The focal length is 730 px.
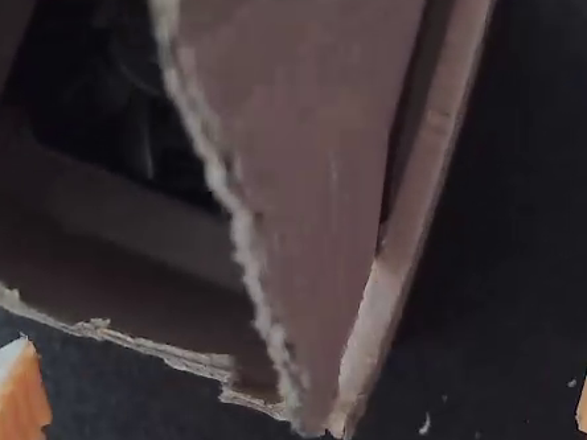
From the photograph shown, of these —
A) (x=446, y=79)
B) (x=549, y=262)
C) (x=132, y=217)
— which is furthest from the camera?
(x=132, y=217)

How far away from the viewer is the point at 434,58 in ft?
0.381

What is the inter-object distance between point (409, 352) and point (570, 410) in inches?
2.05

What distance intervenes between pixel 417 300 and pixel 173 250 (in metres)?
0.073

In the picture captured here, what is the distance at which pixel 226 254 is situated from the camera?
0.212 meters

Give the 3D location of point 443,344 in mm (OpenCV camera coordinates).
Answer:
(43, 35, 202)

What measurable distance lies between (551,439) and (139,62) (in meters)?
0.163

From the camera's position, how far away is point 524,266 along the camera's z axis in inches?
7.77

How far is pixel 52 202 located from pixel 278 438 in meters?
0.102

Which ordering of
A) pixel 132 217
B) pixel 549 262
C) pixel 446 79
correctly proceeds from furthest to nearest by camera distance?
pixel 132 217 → pixel 549 262 → pixel 446 79

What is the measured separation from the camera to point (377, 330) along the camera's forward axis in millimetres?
122

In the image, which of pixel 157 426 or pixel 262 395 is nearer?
pixel 262 395

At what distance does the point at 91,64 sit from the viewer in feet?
0.691

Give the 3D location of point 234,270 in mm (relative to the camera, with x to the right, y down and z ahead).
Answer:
(-17, 14, 211)

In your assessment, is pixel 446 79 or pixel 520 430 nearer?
pixel 446 79

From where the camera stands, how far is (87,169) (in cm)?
21.9

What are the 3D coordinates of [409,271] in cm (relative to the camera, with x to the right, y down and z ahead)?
(1.9, 0.9, 12.0)

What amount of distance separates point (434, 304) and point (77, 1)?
0.141 m

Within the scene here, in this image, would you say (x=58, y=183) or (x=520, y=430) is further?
(x=58, y=183)

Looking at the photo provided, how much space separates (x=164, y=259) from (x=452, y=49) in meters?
0.126

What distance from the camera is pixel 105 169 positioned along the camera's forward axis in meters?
0.218

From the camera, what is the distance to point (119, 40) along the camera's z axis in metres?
0.203

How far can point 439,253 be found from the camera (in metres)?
0.203
